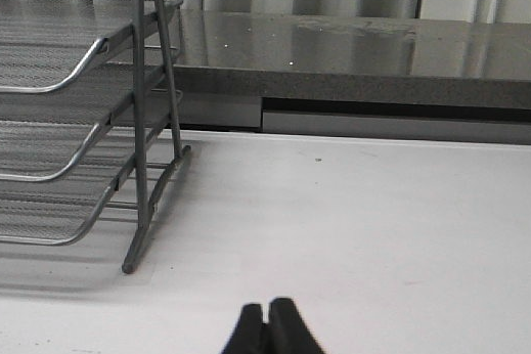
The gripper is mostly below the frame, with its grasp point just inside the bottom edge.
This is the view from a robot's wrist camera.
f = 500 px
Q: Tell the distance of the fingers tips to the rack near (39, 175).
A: 0.296 m
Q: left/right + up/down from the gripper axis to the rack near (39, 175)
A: left: 0.161 m and down: 0.037 m
